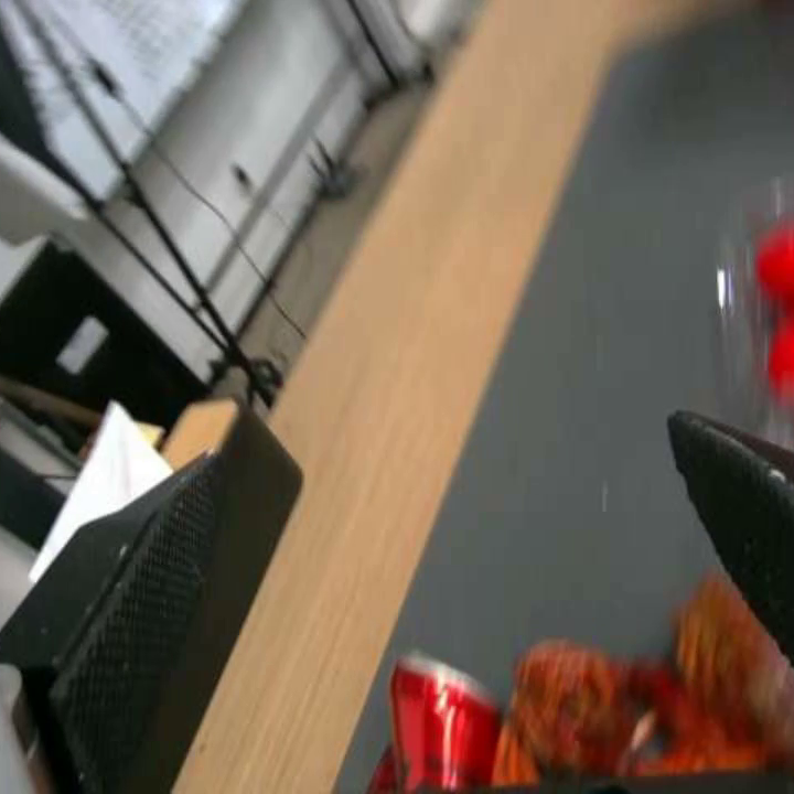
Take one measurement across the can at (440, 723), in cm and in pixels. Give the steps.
Physical span ≈ 5.0 cm
Edges: (392, 724), (502, 722)
Apparent span = sqrt((502 - 392)^2 + (724 - 722)^2) = 110 px
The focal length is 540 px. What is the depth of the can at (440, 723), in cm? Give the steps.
Distance = focal length * physical span / apparent span = 540 * 5.0 / 110 = 24.5 cm
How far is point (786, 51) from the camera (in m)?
0.355
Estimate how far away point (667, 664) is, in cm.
22.8
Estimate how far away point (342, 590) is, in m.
0.376
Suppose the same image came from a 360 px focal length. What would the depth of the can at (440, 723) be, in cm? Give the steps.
Distance = focal length * physical span / apparent span = 360 * 5.0 / 110 = 16.4 cm
